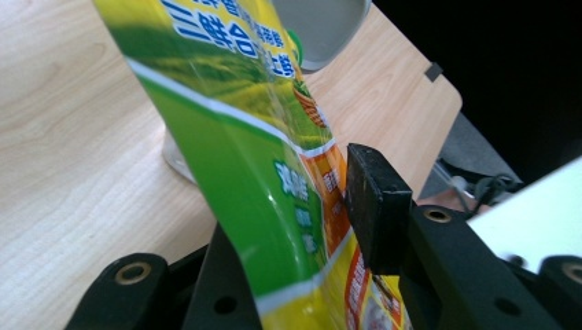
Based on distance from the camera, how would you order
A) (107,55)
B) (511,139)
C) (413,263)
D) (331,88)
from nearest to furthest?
(413,263)
(107,55)
(331,88)
(511,139)

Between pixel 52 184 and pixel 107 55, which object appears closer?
pixel 52 184

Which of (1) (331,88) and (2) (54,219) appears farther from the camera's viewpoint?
(1) (331,88)

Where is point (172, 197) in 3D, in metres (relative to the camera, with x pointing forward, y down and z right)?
(0.251, 0.027, -0.100)

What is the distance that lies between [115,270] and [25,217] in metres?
0.209

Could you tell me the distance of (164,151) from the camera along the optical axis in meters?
0.260

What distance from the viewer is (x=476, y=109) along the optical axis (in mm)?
1245

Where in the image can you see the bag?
(275, 206)

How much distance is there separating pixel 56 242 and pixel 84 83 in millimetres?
133

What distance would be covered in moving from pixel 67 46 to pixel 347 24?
0.798 ft

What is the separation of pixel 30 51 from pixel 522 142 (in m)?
1.508

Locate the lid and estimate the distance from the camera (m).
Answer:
(323, 26), 0.190 m

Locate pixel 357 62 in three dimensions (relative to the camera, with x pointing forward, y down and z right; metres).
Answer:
(0.411, -0.142, 0.092)

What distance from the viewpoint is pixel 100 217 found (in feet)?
0.736

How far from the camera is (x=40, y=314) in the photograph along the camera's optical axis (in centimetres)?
19.2

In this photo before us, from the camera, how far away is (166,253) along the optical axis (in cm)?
23.4

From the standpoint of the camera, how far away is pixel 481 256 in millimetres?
60

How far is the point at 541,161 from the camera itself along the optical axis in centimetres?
120.7

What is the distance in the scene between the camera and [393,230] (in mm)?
78
